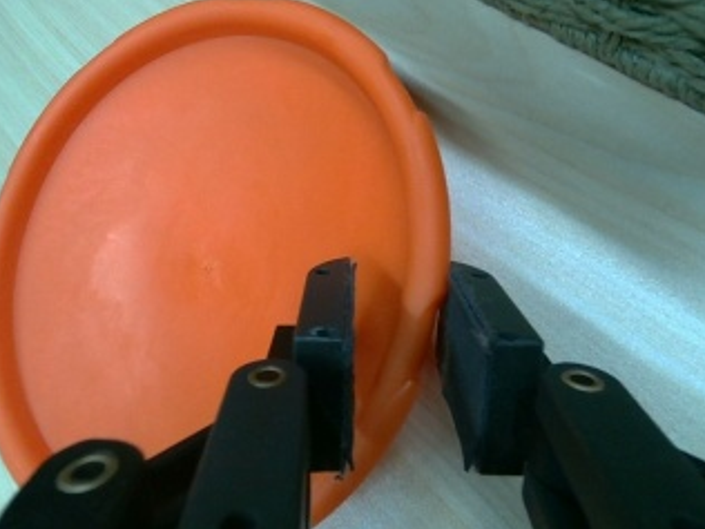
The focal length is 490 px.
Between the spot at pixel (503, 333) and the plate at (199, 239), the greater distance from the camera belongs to the plate at (199, 239).
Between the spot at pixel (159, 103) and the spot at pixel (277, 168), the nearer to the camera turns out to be the spot at pixel (277, 168).
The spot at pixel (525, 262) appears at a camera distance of 12.4 centimetres.
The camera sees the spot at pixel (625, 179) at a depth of 12.3 centimetres.
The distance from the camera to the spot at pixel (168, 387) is 11.9 centimetres.
